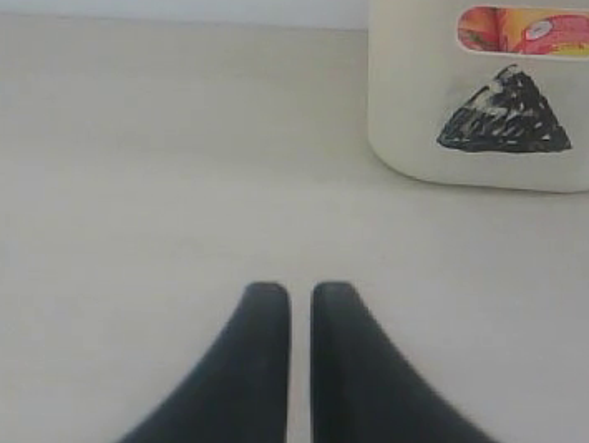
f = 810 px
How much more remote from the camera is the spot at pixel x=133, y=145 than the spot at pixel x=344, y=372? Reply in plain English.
43.1 centimetres.
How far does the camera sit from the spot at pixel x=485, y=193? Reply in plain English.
Roughly 48.5 centimetres from the viewpoint.
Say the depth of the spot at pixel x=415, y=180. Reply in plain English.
Approximately 49.4 centimetres.
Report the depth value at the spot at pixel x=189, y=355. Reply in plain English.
Depth: 37.7 centimetres.
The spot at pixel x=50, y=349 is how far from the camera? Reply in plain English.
The depth is 37.9 centimetres.
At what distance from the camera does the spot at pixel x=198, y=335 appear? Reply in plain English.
The camera is 38.6 centimetres from the spot at pixel x=198, y=335.
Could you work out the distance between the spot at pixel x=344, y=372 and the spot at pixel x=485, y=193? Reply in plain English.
About 41.3 centimetres apart.
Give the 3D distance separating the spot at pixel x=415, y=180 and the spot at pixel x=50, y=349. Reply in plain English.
That's roughly 23.1 centimetres.
